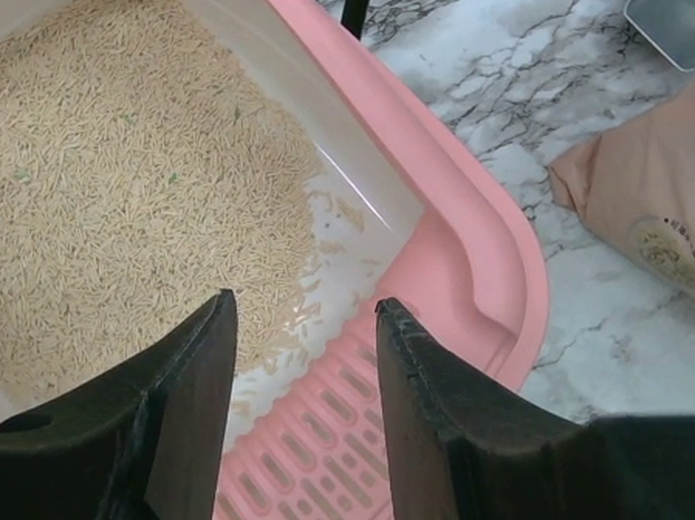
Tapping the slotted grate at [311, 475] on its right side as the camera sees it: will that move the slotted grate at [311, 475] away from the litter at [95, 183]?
No
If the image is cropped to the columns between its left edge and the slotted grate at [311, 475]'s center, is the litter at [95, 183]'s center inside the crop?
Yes
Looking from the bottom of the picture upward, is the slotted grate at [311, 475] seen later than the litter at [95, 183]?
No
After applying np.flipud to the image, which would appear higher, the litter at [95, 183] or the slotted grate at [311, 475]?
The slotted grate
